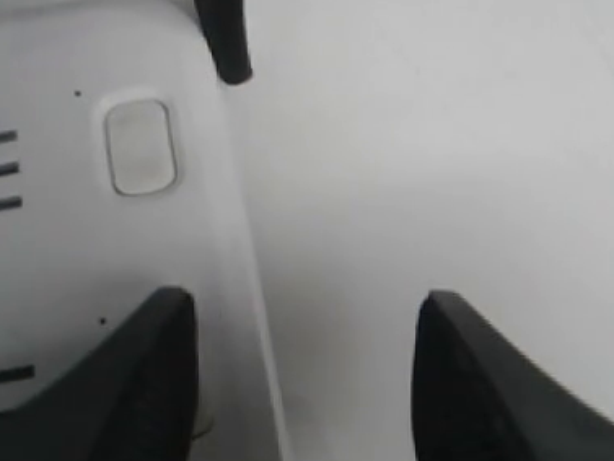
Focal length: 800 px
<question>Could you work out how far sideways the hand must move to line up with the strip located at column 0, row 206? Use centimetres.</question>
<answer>left: 5.1</answer>
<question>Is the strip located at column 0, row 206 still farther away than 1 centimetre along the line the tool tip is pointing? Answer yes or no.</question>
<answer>yes</answer>
